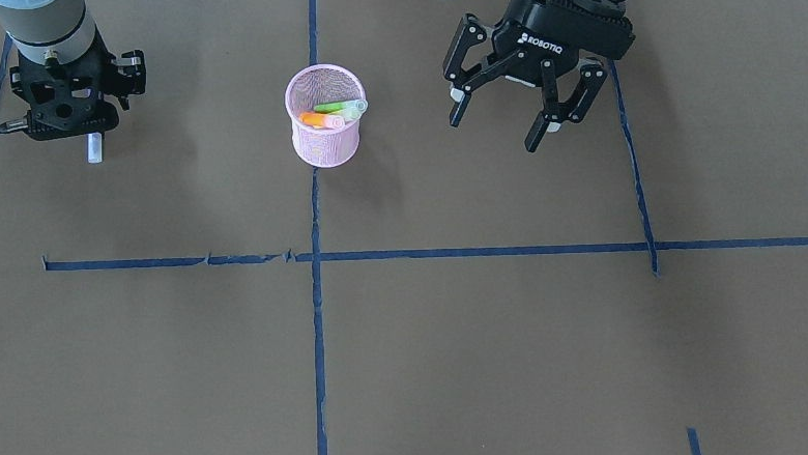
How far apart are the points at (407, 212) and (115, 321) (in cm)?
35.4
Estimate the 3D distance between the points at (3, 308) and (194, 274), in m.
0.211
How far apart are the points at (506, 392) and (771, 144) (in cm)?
48.3
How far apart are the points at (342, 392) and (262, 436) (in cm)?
9.5
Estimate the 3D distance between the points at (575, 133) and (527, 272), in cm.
20.0
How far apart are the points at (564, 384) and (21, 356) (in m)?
0.592
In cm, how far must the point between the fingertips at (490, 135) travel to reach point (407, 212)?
19.0
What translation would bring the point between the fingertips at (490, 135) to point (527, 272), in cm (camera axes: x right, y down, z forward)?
6.7, 15.4, 13.3
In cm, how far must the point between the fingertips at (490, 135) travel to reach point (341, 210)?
23.1
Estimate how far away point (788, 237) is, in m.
0.874
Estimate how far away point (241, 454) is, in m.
0.745
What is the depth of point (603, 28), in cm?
55.0
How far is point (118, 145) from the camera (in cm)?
88.3
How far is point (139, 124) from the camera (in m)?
0.890
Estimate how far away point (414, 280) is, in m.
0.827
